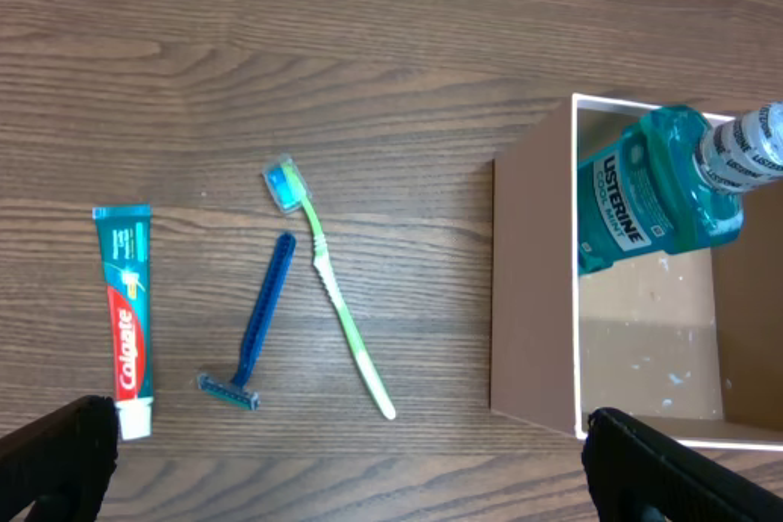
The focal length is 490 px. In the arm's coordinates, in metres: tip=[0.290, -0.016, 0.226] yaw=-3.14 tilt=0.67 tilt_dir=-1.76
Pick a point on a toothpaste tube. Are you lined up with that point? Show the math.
Toothpaste tube: pixel (126, 318)
Spot straight below the gripper: (291, 372)
Offset right in the image ≈ -0.101 m
Offset up in the image ≈ 0.032 m
Image right, in the arm's axes = (cos(yaw), sin(yaw)) = (cos(-3.14), sin(-3.14)) = (-1.000, -0.002)
Image up, in the arm's axes = (-sin(yaw), cos(yaw)) = (0.002, -1.000)
Move = offset right × image right + offset up × image up = -0.101 × (-1.000, -0.002) + 0.032 × (0.002, -1.000) = (0.101, -0.032) m
Target = tip + move = (0.290, -0.016) + (0.101, -0.032) = (0.391, -0.048) m
Length of the move = √(0.101² + (-0.032)²) = 0.106 m
Lined up (within 0.02 m)? 0.106 ≥ 0.02, so no
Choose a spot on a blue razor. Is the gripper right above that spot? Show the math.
Blue razor: pixel (259, 318)
Spot straight below the gripper: (291, 372)
Offset right in the image ≈ -0.022 m
Offset up in the image ≈ 0.035 m
Image right, in the arm's axes = (cos(yaw), sin(yaw)) = (cos(-3.14), sin(-3.14)) = (-1.000, -0.002)
Image up, in the arm's axes = (-sin(yaw), cos(yaw)) = (0.002, -1.000)
Move = offset right × image right + offset up × image up = -0.022 × (-1.000, -0.002) + 0.035 × (0.002, -1.000) = (0.022, -0.035) m
Target = tip + move = (0.290, -0.016) + (0.022, -0.035) = (0.312, -0.051) m
Length of the move = √(0.022² + (-0.035)²) = 0.041 m
Lined up (within 0.02 m)? 0.041 ≥ 0.02, so no
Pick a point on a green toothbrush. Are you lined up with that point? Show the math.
Green toothbrush: pixel (333, 286)
Spot straight below the gripper: (291, 372)
Offset right in the image ≈ 0.026 m
Offset up in the image ≈ 0.057 m
Image right, in the arm's axes = (cos(yaw), sin(yaw)) = (cos(-3.14), sin(-3.14)) = (-1.000, -0.002)
Image up, in the arm's axes = (-sin(yaw), cos(yaw)) = (0.002, -1.000)
Move = offset right × image right + offset up × image up = 0.026 × (-1.000, -0.002) + 0.057 × (0.002, -1.000) = (-0.026, -0.057) m
Target = tip + move = (0.290, -0.016) + (-0.026, -0.057) = (0.264, -0.073) m
Length of the move = √((-0.026)² + (-0.057)²) = 0.063 m
Lined up (within 0.02 m)? 0.063 ≥ 0.02, so no
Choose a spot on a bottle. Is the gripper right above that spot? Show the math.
Bottle: pixel (658, 189)
Spot straight below the gripper: (291, 372)
Offset right in the image ≈ 0.176 m
Offset up in the image ≈ 0.096 m
Image right, in the arm's axes = (cos(yaw), sin(yaw)) = (cos(-3.14), sin(-3.14)) = (-1.000, -0.002)
Image up, in the arm's axes = (-sin(yaw), cos(yaw)) = (0.002, -1.000)
Move = offset right × image right + offset up × image up = 0.176 × (-1.000, -0.002) + 0.096 × (0.002, -1.000) = (-0.176, -0.096) m
Target = tip + move = (0.290, -0.016) + (-0.176, -0.096) = (0.114, -0.112) m
Length of the move = √((-0.176)² + (-0.096)²) = 0.200 m
Lined up (within 0.02 m)? 0.200 ≥ 0.02, so no
